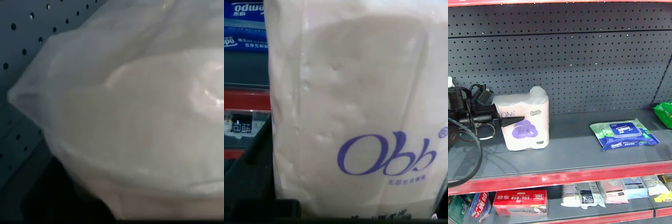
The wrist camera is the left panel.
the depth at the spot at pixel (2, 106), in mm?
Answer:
211 mm
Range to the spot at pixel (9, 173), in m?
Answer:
0.242 m
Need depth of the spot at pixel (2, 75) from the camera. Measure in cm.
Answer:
20.5 cm
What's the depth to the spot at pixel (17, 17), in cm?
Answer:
20.6 cm
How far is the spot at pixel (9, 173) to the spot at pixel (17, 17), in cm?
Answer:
16.2 cm
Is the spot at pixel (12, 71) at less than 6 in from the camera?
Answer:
no
